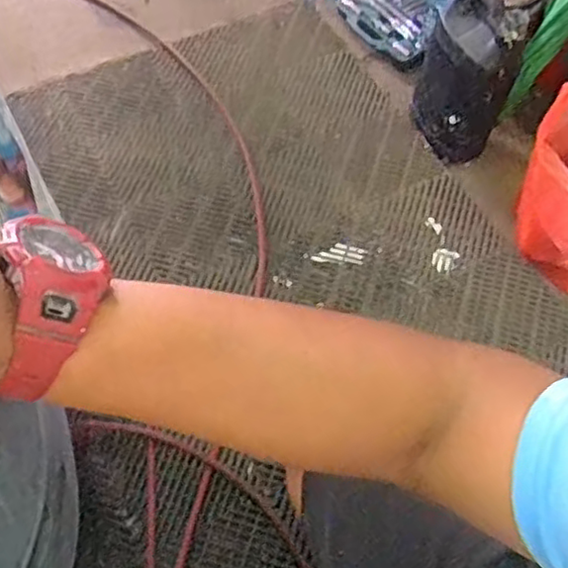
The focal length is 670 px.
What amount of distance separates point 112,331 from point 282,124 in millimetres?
1164

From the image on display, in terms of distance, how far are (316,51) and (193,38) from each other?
27.9 cm

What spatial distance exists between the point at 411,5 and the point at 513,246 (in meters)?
0.685

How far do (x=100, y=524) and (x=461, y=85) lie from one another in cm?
97.7

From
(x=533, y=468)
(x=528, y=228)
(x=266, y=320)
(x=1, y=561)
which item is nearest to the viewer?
(x=533, y=468)

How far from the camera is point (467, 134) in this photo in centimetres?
130.9

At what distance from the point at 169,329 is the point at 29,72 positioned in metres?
1.459

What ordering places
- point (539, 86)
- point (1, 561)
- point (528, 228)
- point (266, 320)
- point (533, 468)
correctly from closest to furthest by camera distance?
1. point (533, 468)
2. point (266, 320)
3. point (1, 561)
4. point (528, 228)
5. point (539, 86)

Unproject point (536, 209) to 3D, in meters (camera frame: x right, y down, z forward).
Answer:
(0.427, -0.123, 1.144)

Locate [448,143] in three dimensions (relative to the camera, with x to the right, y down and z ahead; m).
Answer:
(0.327, -0.274, 1.354)

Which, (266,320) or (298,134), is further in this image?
(298,134)

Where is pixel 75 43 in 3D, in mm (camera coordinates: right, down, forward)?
(-482, -553, 1588)

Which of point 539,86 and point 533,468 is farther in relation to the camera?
point 539,86

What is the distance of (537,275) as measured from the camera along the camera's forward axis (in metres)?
1.198

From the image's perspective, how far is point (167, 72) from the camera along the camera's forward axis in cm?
148.9

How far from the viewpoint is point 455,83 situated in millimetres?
1263

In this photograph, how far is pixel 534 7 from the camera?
1335mm

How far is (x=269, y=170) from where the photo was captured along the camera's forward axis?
132.2cm

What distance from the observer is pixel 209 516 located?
967 mm

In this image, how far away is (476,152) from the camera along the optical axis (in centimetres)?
133.1

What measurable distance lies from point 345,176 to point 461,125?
0.781ft

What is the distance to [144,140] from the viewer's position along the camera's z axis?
4.530 ft
